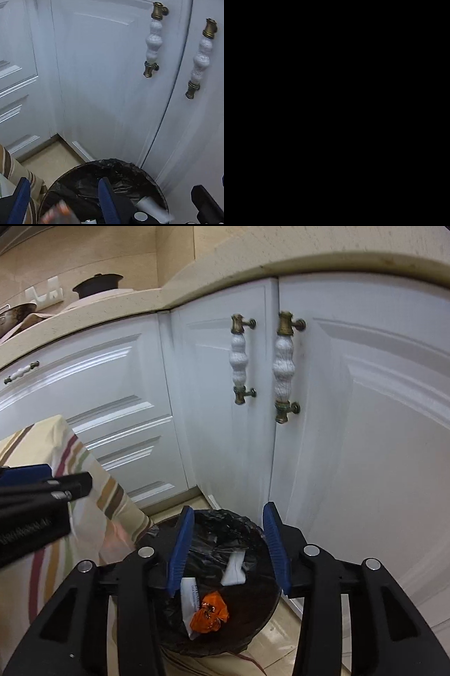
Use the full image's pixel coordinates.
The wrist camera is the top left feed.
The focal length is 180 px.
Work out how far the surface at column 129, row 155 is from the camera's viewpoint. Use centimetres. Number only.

46

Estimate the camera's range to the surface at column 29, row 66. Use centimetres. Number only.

51

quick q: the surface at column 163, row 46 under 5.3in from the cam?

No

